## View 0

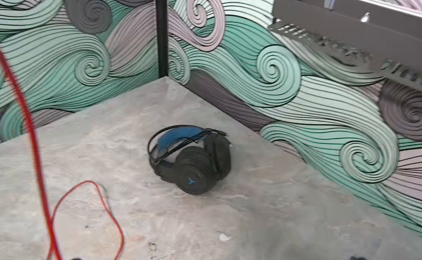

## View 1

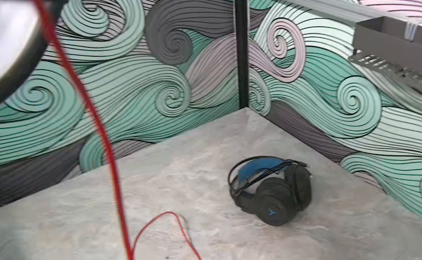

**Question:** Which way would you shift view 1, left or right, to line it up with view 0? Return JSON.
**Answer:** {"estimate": "left"}

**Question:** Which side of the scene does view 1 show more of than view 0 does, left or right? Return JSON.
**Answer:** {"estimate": "left"}

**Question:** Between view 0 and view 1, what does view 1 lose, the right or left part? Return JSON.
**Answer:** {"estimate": "right"}

